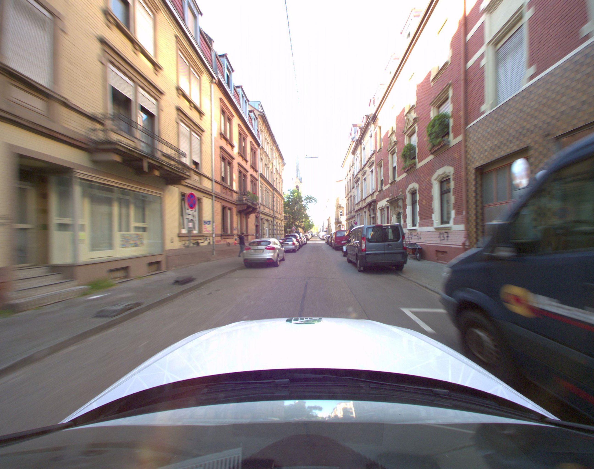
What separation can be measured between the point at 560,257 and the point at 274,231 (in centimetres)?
3216

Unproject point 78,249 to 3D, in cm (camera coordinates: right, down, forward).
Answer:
(-608, 42, 606)

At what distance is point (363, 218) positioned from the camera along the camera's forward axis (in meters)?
26.3

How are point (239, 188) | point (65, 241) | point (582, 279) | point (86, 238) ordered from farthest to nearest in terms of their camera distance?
1. point (239, 188)
2. point (86, 238)
3. point (65, 241)
4. point (582, 279)

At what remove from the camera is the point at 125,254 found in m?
8.06

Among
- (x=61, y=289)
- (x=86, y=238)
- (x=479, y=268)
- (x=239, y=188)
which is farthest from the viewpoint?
(x=239, y=188)

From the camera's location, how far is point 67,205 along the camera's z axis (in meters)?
6.38

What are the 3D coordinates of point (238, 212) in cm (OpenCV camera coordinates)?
(-525, -170, 1876)

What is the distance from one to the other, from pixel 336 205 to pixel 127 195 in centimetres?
5313

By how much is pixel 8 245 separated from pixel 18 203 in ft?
2.92

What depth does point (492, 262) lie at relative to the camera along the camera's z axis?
7.19ft

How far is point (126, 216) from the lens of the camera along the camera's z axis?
8356 mm

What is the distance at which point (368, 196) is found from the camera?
2389 centimetres

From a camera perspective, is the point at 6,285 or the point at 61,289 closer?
the point at 6,285

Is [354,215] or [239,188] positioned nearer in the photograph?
[239,188]

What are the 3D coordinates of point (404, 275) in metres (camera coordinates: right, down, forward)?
(3.82, 1.54, 8.21)

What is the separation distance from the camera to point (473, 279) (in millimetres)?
2446

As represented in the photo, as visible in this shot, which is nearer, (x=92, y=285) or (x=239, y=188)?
(x=92, y=285)

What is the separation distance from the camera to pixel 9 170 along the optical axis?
15.0ft

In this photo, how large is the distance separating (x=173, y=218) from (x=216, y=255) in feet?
12.8

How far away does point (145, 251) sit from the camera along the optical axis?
9.07m

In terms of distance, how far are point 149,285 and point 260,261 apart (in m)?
4.76

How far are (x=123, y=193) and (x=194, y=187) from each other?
11.4ft
